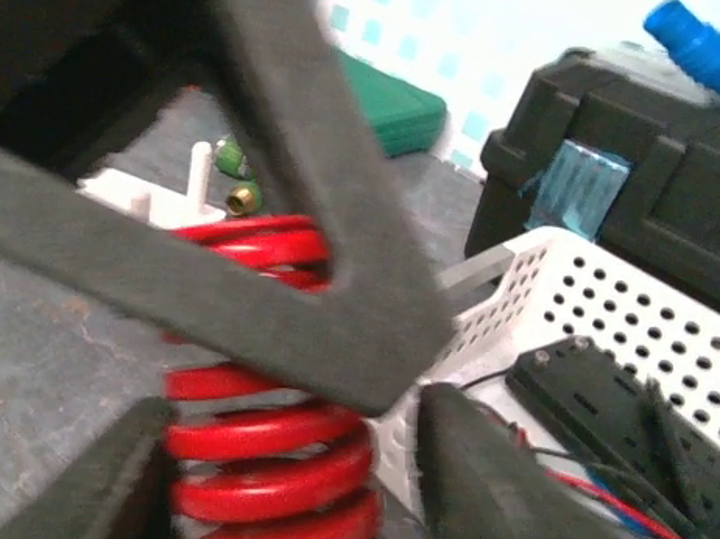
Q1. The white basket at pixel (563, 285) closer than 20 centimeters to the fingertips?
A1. No.

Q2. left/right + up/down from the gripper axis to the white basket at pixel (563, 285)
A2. Right by 18.8 centimeters and down by 15.5 centimeters.

